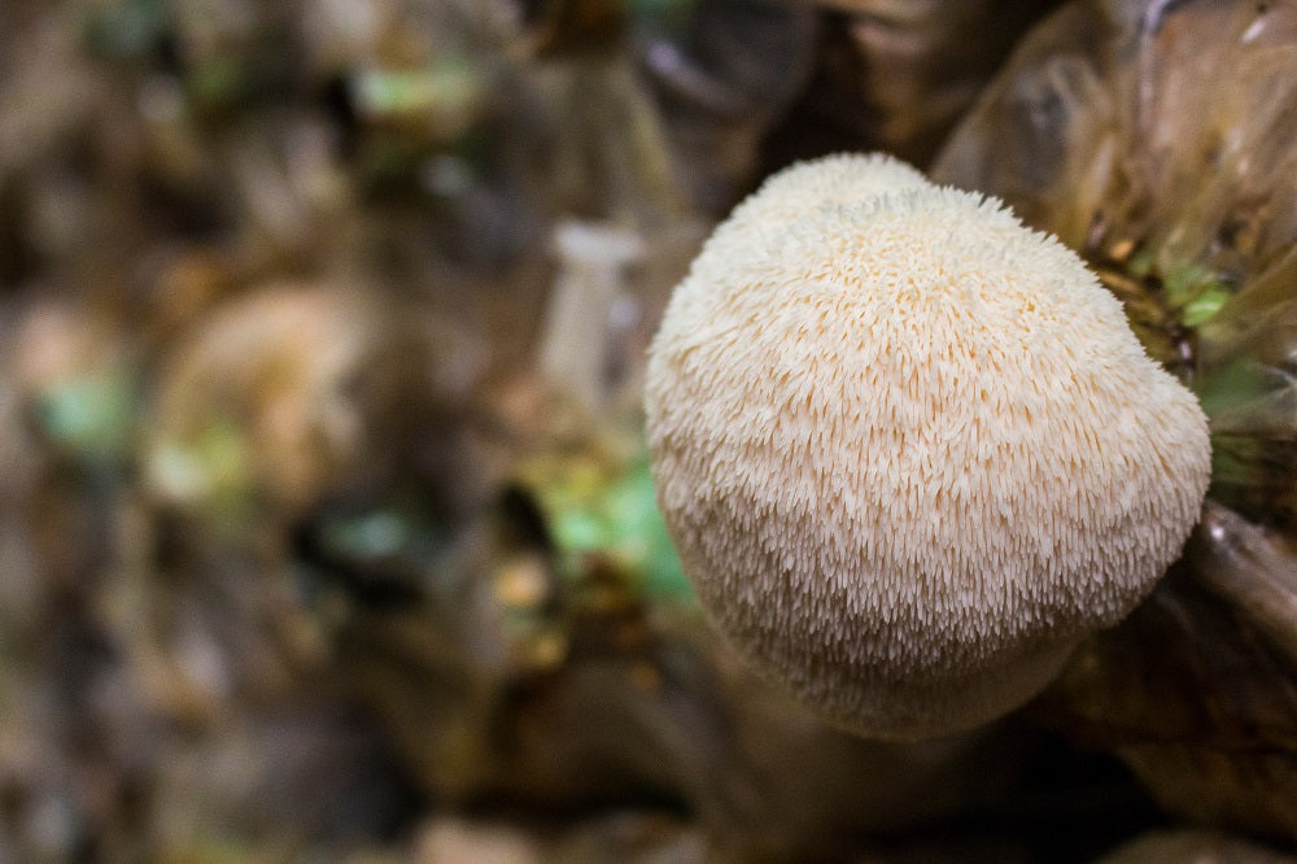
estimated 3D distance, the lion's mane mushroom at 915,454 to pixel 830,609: 1.3in
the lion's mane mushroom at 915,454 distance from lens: 8.9in
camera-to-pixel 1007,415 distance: 8.9in
